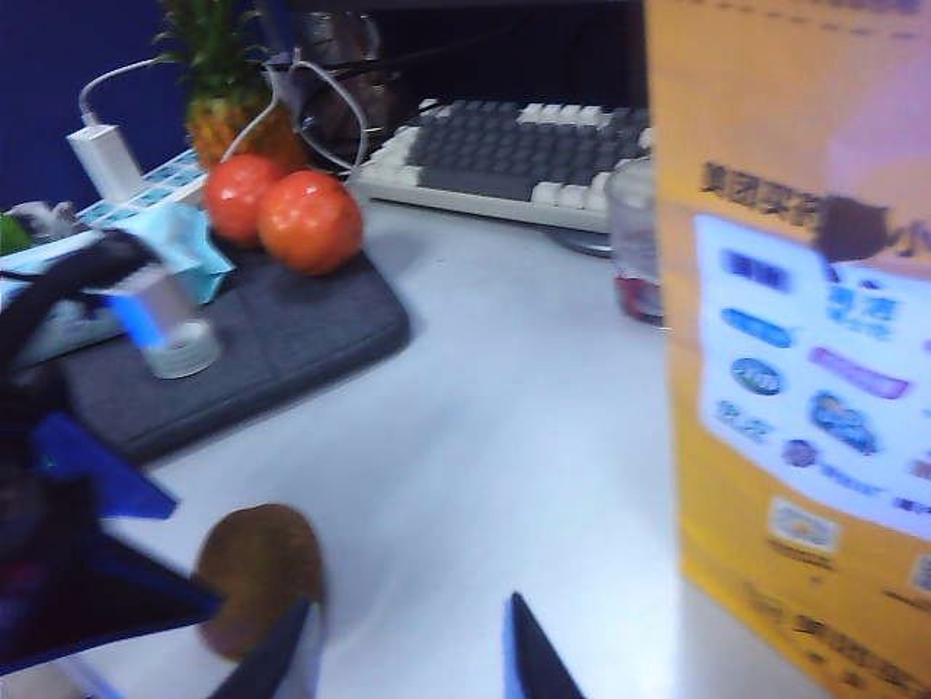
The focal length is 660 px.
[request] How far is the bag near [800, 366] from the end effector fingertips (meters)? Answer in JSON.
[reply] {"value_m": 0.130}
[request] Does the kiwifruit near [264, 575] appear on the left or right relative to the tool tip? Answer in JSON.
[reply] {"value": "left"}
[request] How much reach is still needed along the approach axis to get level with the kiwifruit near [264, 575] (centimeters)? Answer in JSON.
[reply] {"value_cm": 13.3}
